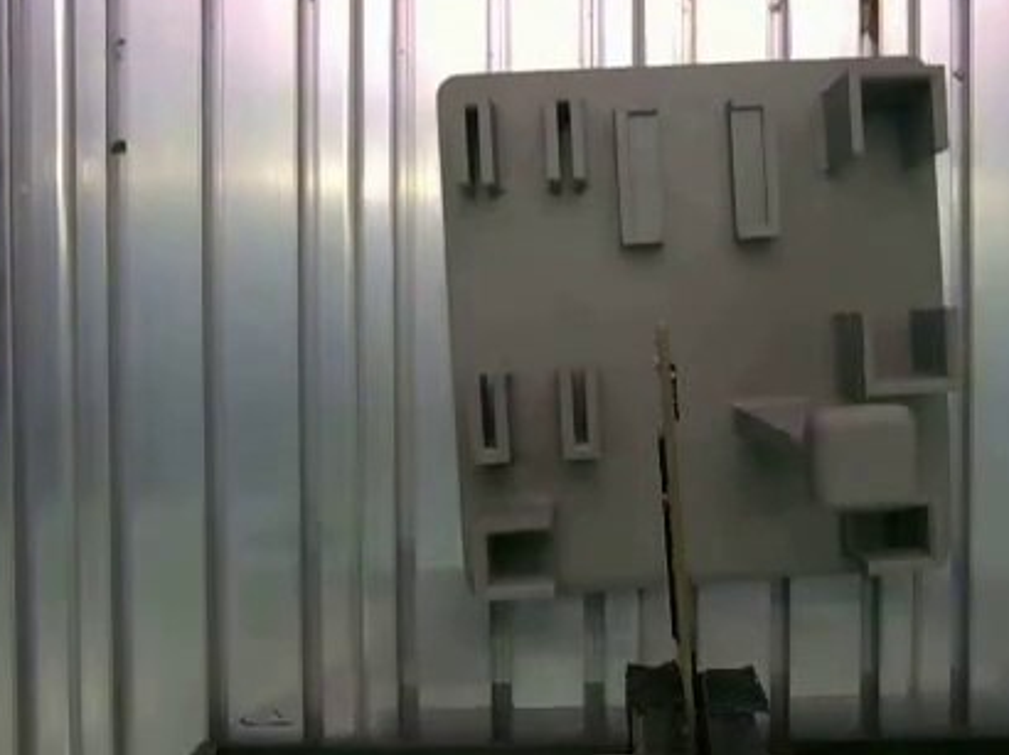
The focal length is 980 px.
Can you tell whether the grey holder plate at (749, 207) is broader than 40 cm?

nope

